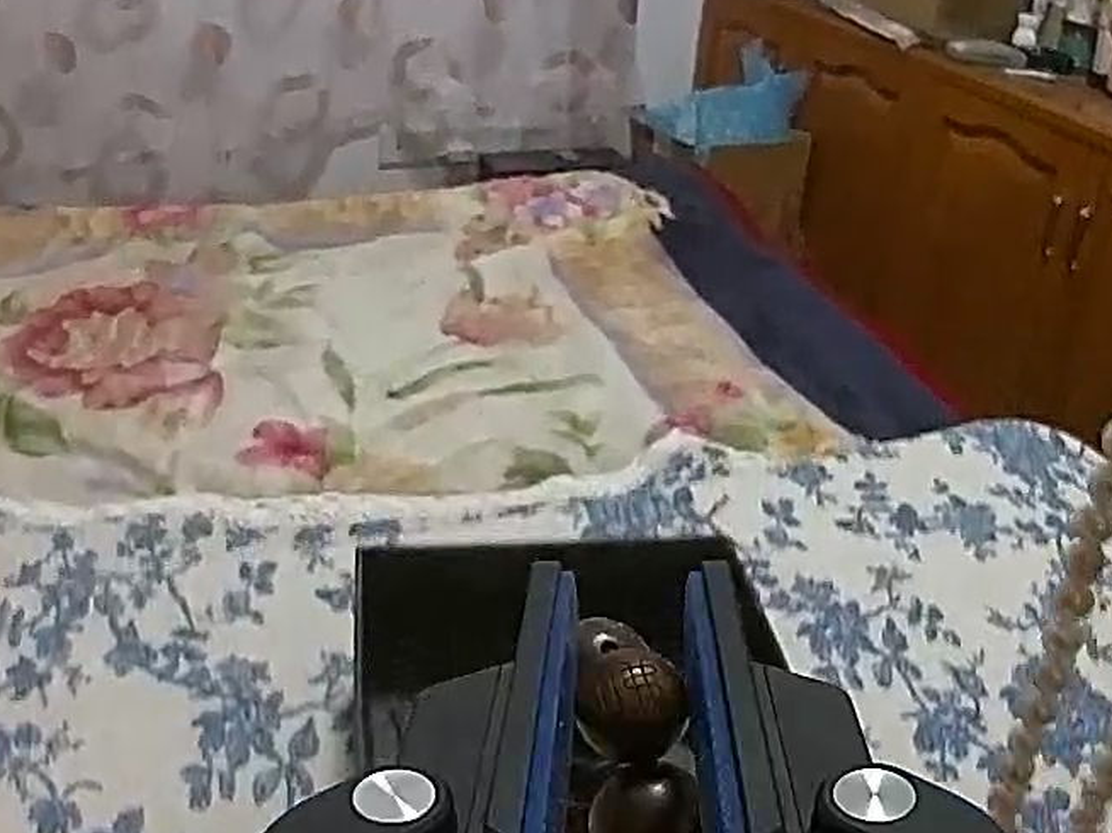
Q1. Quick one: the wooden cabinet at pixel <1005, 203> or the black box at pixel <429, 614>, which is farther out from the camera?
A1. wooden cabinet

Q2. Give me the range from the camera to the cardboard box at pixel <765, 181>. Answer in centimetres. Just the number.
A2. 203.6

